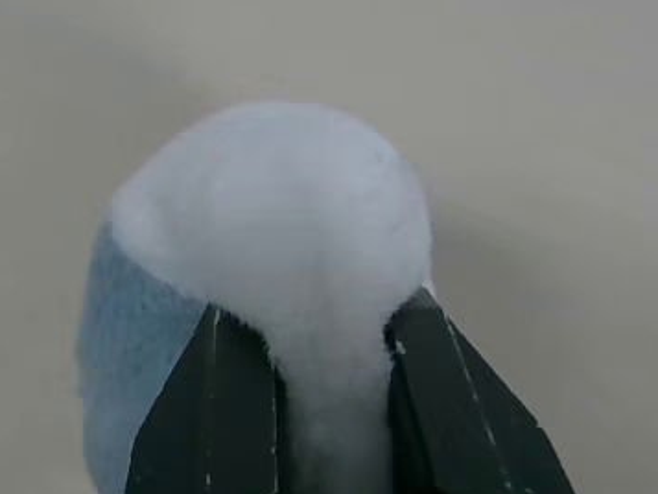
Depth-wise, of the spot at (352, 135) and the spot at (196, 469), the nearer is the spot at (196, 469).
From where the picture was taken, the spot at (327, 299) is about 7.4 cm away.
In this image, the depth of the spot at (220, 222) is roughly 7.8 cm.
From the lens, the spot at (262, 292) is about 7.4 cm away.
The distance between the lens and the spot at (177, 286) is 8.4 cm.
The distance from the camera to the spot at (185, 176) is 8.8 cm.
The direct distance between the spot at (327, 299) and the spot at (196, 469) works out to 2.1 cm.
